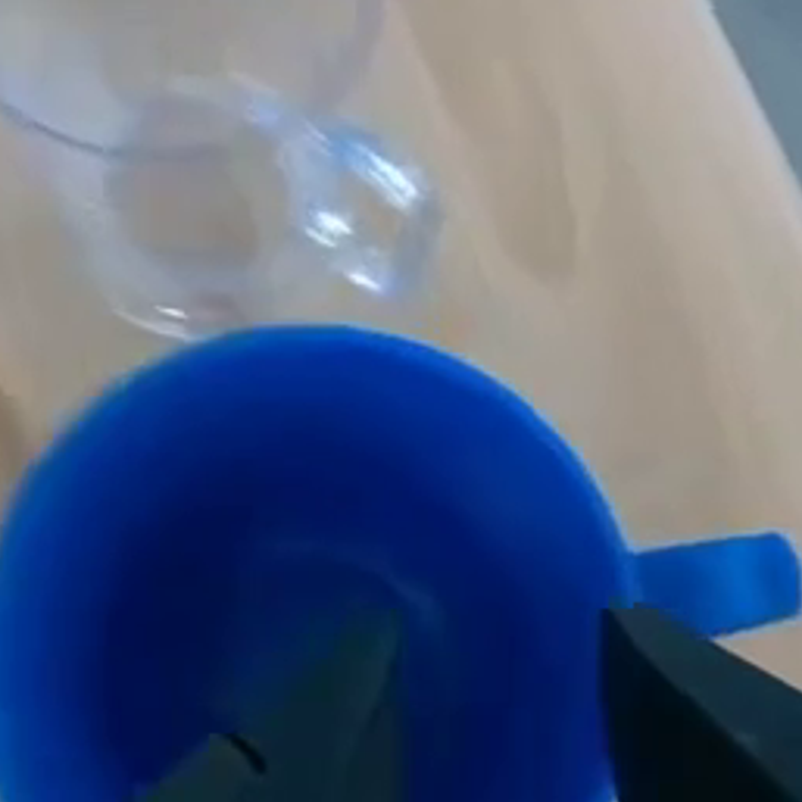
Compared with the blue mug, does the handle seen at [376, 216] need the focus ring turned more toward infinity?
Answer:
yes
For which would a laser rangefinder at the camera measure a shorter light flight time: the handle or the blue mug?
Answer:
the blue mug
